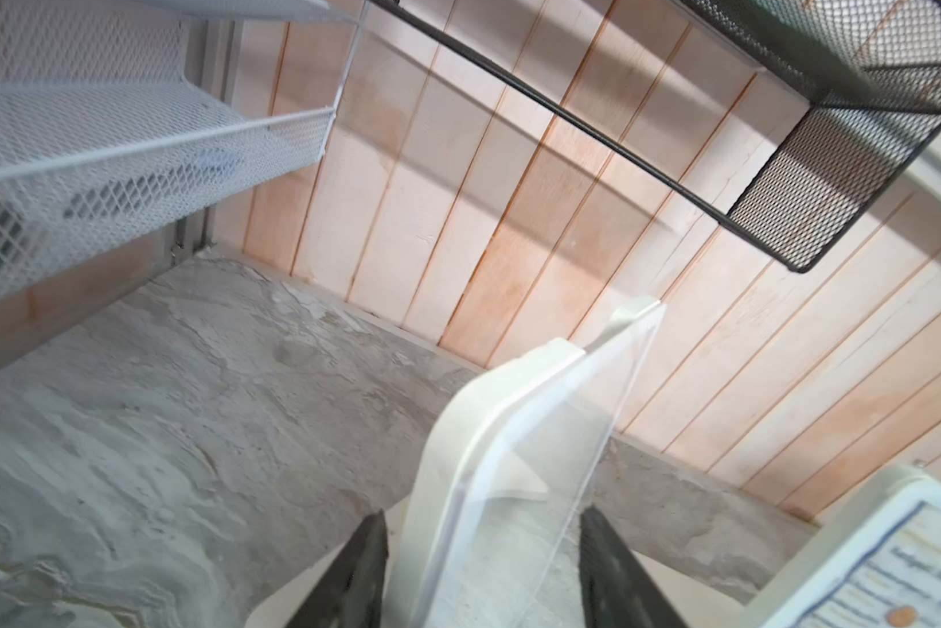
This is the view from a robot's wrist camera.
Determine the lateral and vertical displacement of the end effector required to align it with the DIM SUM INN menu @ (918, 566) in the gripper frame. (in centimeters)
Right by 20.9 cm; down by 9.7 cm.
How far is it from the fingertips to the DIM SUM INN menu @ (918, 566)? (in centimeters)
23.5 cm.
